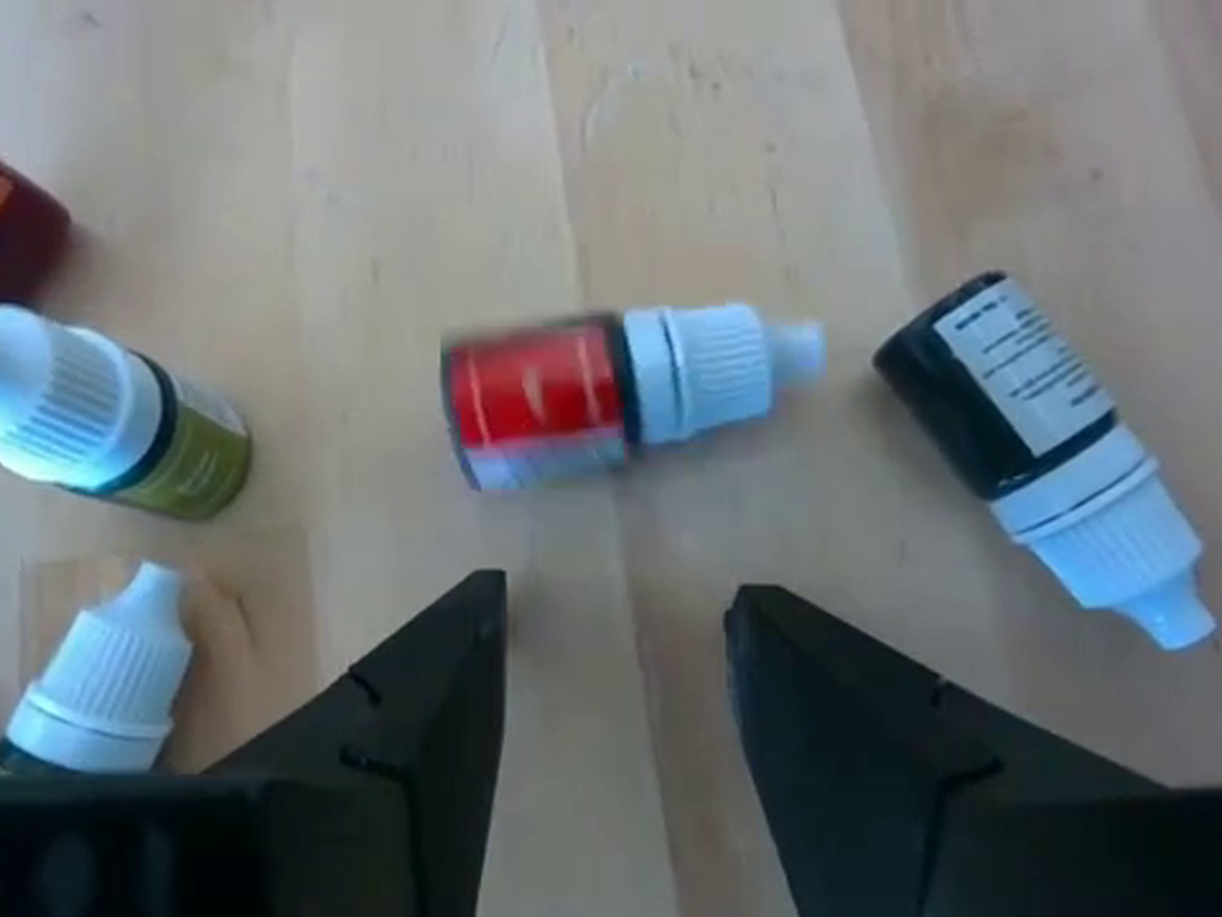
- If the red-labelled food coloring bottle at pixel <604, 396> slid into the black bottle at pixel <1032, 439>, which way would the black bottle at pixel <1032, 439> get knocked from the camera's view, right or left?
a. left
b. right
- b
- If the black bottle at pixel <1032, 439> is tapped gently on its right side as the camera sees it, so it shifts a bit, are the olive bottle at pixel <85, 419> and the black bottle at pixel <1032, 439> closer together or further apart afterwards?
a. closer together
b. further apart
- a
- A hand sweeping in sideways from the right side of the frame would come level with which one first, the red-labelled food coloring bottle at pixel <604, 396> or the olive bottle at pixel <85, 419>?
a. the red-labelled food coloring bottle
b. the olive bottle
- a
